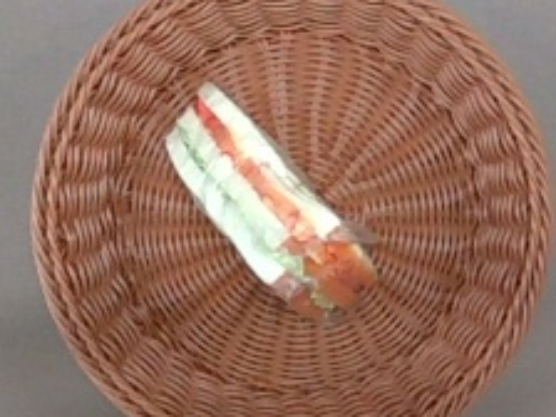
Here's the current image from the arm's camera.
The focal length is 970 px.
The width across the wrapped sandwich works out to 1.9 inches.
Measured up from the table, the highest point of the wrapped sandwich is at 5.2 inches.
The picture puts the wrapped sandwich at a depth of 18.5 inches.
